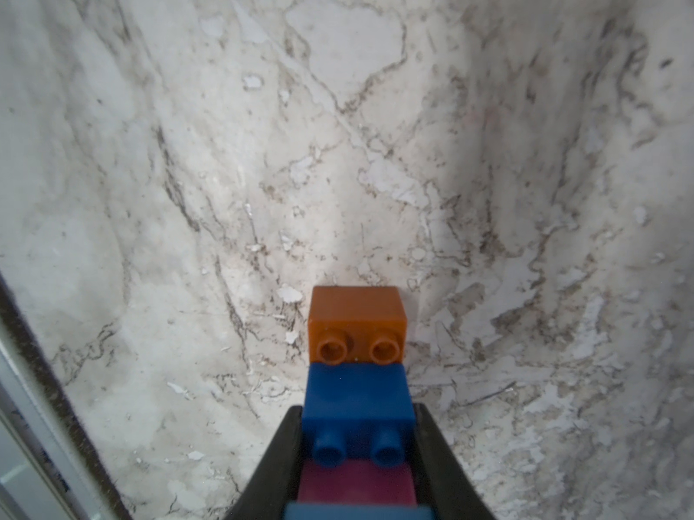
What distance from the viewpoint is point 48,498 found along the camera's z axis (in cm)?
15.0

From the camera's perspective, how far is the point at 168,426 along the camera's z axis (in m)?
0.137

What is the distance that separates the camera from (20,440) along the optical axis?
0.134m

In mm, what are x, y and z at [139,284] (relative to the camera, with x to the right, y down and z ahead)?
(-75, 8, 106)

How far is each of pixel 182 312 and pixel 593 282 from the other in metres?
0.157

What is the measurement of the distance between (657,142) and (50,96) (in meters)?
0.180

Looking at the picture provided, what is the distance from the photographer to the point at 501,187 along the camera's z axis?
0.311ft

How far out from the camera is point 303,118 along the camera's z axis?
0.085 m

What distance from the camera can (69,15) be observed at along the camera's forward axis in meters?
0.074

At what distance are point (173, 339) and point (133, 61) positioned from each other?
88 millimetres

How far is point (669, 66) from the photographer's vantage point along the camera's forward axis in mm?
82

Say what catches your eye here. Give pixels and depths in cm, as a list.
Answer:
- pink brick (356, 485): 7.5 cm
- marble table (201, 180): 9.1 cm
- blue brick (356, 391): 8.5 cm

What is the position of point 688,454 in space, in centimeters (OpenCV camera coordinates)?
(18.7, 10.0, 15.8)

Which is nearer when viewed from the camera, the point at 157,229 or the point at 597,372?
the point at 157,229

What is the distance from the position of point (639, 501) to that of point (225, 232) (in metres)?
0.275

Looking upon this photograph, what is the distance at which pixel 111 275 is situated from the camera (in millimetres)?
104

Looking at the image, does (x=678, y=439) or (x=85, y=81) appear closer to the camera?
(x=85, y=81)

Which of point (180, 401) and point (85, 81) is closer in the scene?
point (85, 81)
